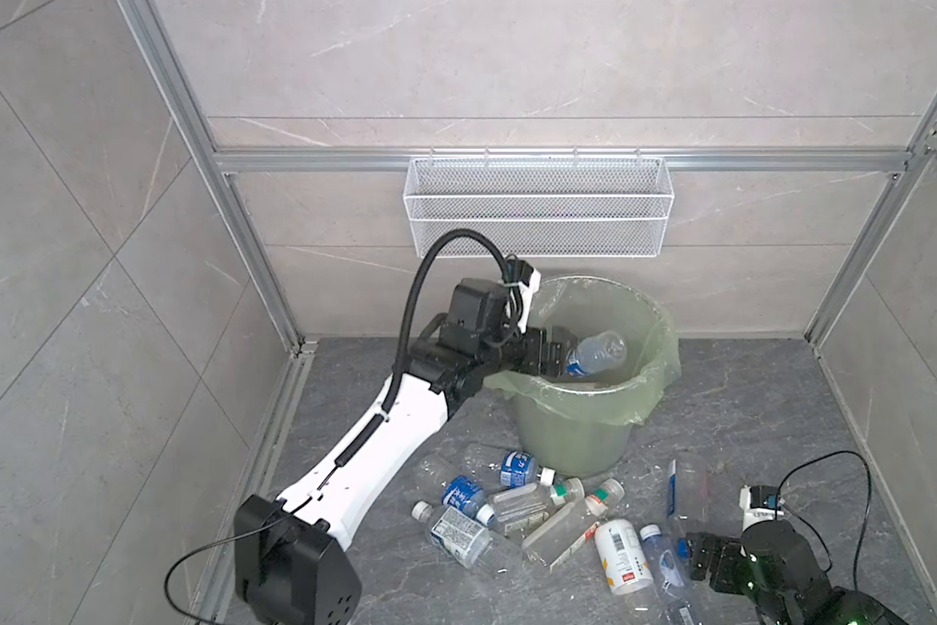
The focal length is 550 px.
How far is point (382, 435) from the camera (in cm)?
52.3
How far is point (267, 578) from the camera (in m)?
0.49
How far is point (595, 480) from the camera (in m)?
1.00
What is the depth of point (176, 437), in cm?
86.2
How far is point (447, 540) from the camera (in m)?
0.87
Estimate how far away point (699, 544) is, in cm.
73.0
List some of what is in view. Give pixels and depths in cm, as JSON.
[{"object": "clear bottle green ring cap", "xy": [515, 511], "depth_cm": 90.2}]
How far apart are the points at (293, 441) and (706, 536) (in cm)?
77.9
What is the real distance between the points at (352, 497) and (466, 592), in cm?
46.2
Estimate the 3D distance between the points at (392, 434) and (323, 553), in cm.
12.7
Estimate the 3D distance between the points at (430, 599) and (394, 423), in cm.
45.8
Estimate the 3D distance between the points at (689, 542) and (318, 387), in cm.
79.3
